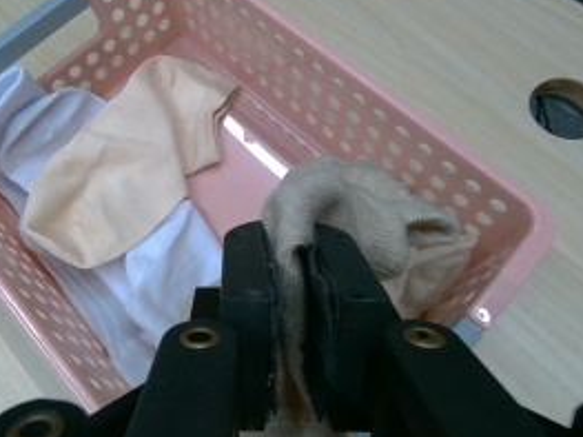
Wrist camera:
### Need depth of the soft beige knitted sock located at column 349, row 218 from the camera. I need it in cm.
12.6 centimetres from the camera.

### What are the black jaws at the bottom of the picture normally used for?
Gripping and picking things up

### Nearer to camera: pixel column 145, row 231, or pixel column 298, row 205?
Pixel column 298, row 205, I think.

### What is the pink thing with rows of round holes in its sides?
A plastic basket

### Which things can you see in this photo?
There is a pink basket holding white, peach and greyish-beige fabric items, a black gripper, and a pale wood-grain surface with a round hole in it.

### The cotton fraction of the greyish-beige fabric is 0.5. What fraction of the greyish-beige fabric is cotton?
The cotton fraction of the greyish-beige fabric is 0.5.

